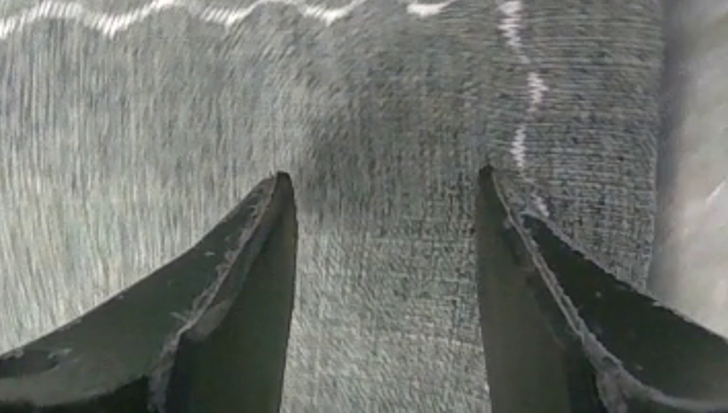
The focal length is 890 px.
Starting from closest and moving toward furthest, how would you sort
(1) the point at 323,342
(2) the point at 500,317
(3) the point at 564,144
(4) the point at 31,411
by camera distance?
(4) the point at 31,411, (2) the point at 500,317, (3) the point at 564,144, (1) the point at 323,342

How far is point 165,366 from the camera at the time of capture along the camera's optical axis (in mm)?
75

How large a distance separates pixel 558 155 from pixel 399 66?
0.030 metres

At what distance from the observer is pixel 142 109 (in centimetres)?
16.1

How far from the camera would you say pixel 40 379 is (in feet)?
0.234

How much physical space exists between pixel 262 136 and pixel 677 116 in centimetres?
7.1

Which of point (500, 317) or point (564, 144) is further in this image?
point (564, 144)

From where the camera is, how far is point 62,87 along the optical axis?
0.537 feet

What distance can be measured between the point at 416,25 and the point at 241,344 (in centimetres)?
7.0

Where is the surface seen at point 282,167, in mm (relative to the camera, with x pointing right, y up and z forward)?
(-14, 7, 159)

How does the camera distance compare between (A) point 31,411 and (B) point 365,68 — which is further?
(B) point 365,68

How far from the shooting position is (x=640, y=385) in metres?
0.066

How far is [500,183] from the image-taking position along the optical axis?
0.461 feet

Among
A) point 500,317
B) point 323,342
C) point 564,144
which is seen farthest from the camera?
point 323,342

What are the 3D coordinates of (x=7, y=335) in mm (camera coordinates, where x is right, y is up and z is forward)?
(-71, -25, 183)

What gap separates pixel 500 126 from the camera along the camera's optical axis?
0.148 metres

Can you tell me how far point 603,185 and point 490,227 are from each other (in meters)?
0.032

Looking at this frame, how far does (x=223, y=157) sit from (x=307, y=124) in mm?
17

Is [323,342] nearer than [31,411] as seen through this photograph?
No

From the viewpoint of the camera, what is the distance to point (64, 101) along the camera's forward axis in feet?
0.540

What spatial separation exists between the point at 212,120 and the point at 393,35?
0.120 feet

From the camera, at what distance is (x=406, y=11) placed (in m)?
0.146

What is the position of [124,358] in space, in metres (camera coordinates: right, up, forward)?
(-0.020, -0.013, 0.079)
